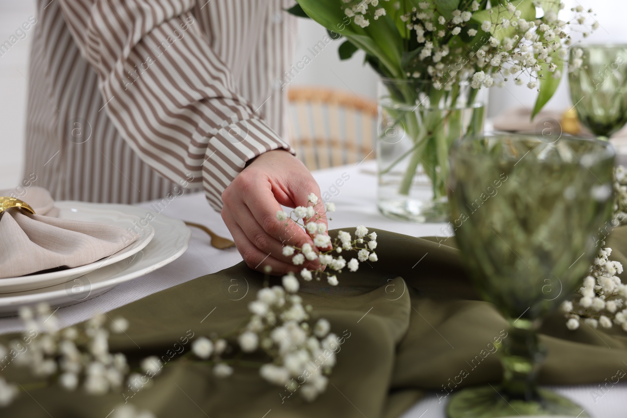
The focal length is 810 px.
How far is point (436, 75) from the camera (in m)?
0.852
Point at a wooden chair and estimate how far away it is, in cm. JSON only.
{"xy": [331, 126], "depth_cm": 252.1}
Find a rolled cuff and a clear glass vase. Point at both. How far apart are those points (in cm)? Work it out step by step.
Rolled cuff: pixel (236, 154), depth ≈ 83.1 cm
Clear glass vase: pixel (421, 145), depth ≈ 92.6 cm
Offset in the image plane ≈ 20.3 cm
Depth offset = 92.6 - 83.1 = 9.5 cm
Total distance = sqrt(offset in the image plane^2 + depth offset^2) = sqrt(20.3^2 + 9.5^2) = 22.4 cm
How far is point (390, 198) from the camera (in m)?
0.957
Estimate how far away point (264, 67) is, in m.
1.363
